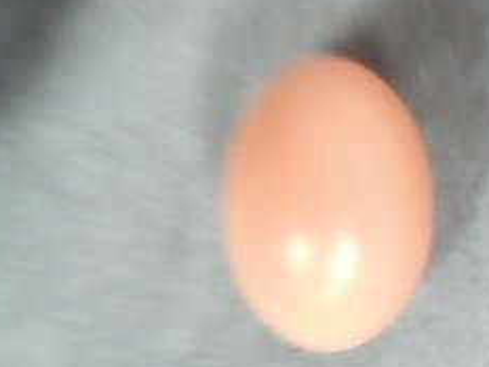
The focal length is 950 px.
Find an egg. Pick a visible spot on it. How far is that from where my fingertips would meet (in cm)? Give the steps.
Where the fingertips would meet: at (330, 290), depth ~ 13.4 cm
Egg: at (325, 199), depth ~ 18.1 cm
Forward = object depth - fingertip depth = 18.1 - 13.4 = 4.7 cm
Right of the fingertips ~ -0.1 cm
Down from the fingertips ~ -0.8 cm
Total distance = sqrt(forward**2 + right**2 + down**2) = sqrt(4.7**2 + (-0.1)**2 + (-0.8)**2) = 4.8 cm
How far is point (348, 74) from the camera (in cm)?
19.0
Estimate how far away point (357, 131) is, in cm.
18.3
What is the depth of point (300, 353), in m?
0.218
